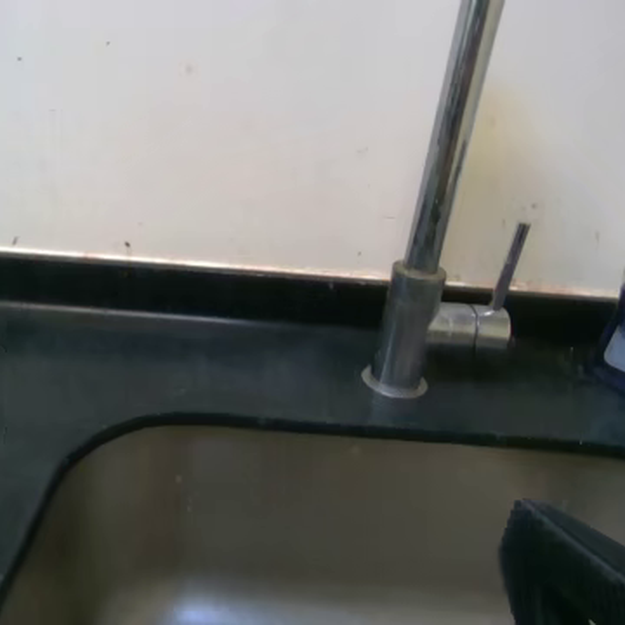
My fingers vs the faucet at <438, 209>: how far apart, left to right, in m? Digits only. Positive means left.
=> -0.121
